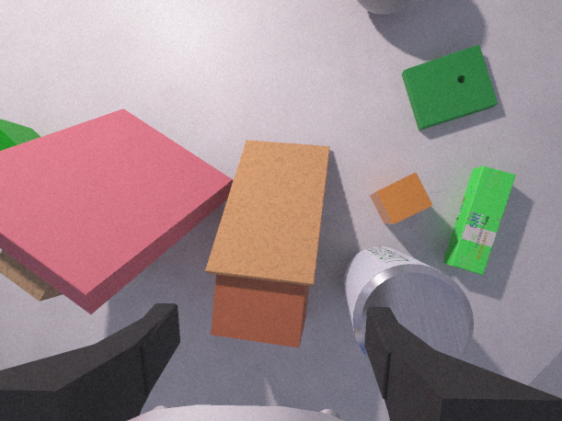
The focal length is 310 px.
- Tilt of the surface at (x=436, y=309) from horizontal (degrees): 0°
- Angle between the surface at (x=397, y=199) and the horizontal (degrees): 0°
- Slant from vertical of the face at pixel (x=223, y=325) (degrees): 90°
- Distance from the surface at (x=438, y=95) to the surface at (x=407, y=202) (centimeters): 10.9 centimeters
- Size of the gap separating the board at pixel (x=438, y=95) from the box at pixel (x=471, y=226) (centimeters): 4.8 centimeters
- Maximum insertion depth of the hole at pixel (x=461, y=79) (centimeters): 0.7 centimeters
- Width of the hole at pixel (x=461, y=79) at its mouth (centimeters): 0.7 centimeters
